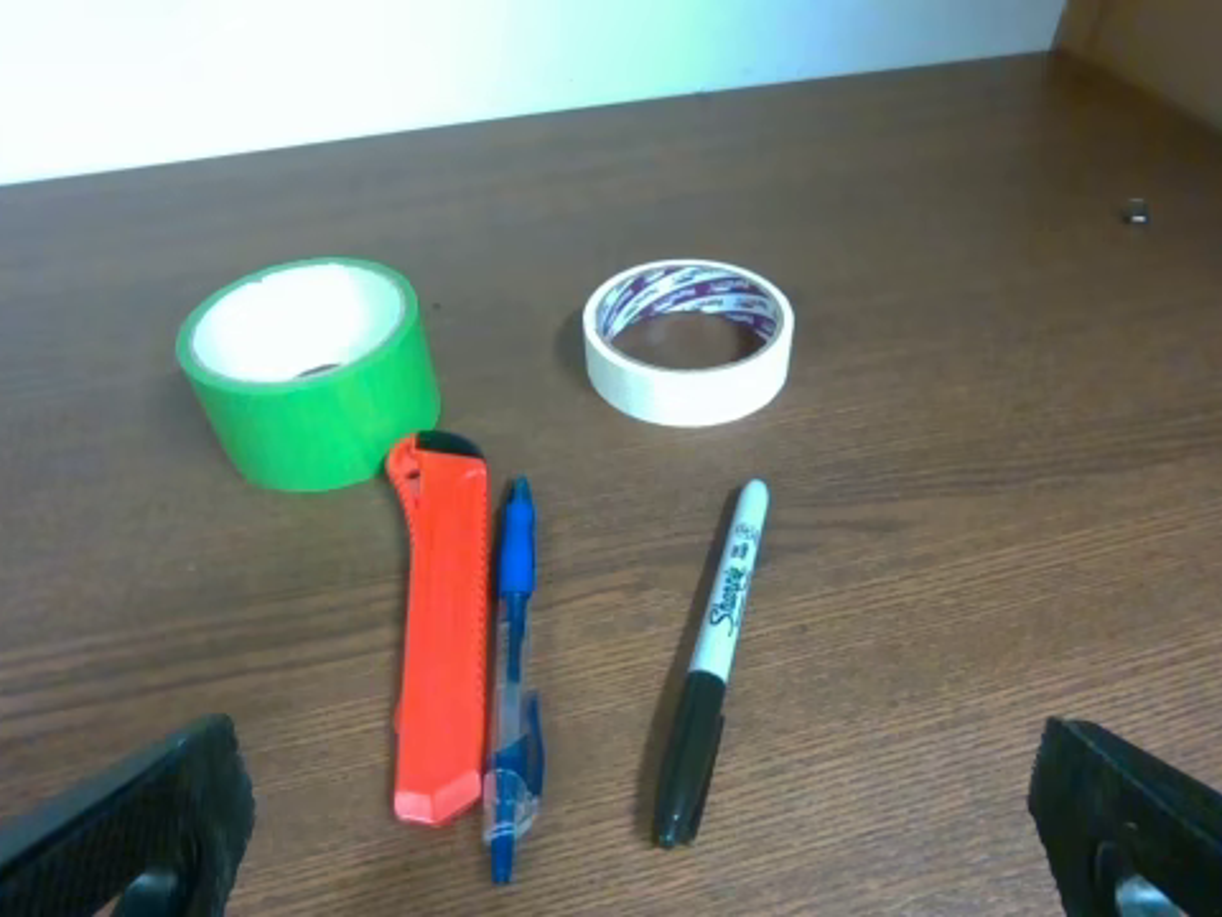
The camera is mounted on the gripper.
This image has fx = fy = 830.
1. Poking the orange cutter so it drifts toward the white roll at (709, 396): left or right side, as the camera sees it?
1) left 2) right
1)
2. Is the green roll at (301, 347) closer to the image's left edge than to its right edge?
1) yes 2) no
1)
